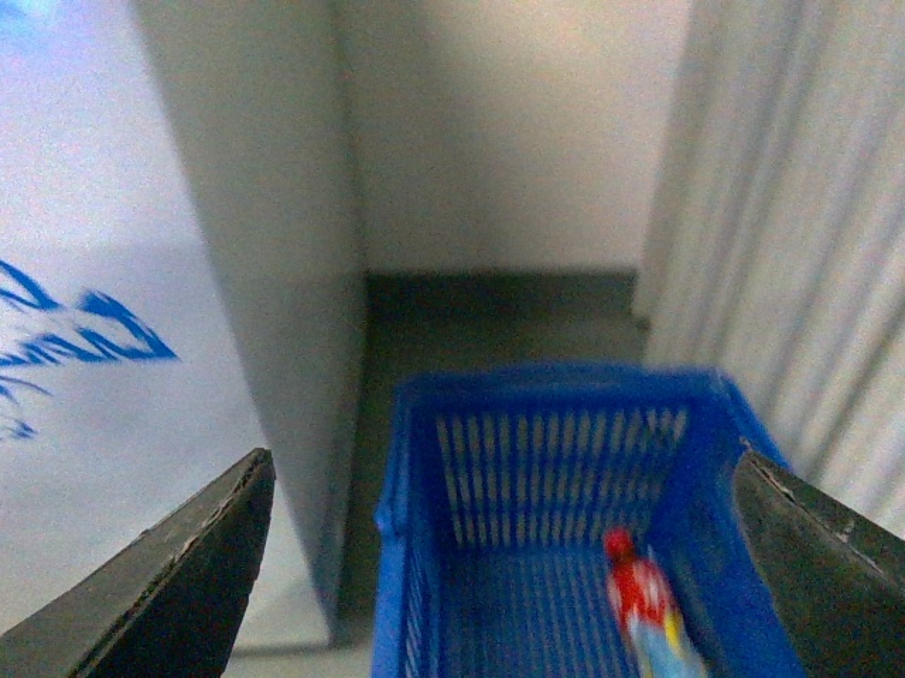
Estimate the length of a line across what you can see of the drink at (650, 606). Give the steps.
Physical size ≈ 5.9 cm
Opposite edges: (619, 621), (673, 597)
Apparent size = √((673 − 619)² + (621 − 597)²) = 59 px
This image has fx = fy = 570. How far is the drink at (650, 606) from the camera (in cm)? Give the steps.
Depth = focal length × physical size / apparent size = 570 × 5.9 / 59 = 57.0 cm
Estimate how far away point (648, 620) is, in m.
0.542
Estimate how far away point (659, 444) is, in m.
0.553
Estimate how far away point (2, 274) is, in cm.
27.1
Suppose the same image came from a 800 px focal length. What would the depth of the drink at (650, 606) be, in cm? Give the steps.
Depth = focal length × physical size / apparent size = 800 × 5.9 / 59 = 80.0 cm
